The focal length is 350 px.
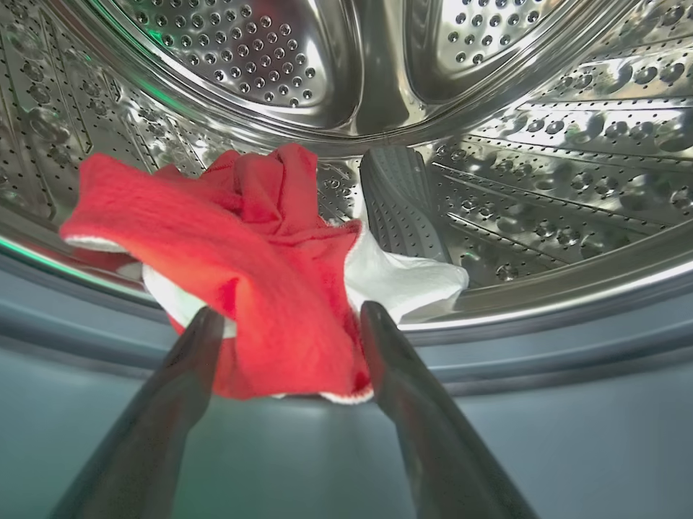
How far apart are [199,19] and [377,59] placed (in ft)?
0.55

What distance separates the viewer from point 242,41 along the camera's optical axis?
0.33m

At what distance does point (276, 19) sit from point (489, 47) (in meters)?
0.19

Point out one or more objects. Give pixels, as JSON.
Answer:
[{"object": "clothes", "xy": [266, 287]}]

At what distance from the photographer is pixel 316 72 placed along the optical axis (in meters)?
0.35

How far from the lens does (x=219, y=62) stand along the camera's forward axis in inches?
13.14

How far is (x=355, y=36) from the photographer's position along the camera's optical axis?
0.33m

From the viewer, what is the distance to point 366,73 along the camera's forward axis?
355mm

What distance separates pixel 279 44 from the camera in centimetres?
33.2

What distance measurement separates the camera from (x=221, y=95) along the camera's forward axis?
13.72 inches

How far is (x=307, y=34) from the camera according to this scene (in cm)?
32.8

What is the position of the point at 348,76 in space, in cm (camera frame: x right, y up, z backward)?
(0.1, 18.0, -35.6)

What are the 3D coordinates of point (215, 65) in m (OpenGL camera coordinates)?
(-0.127, 0.188, -0.335)
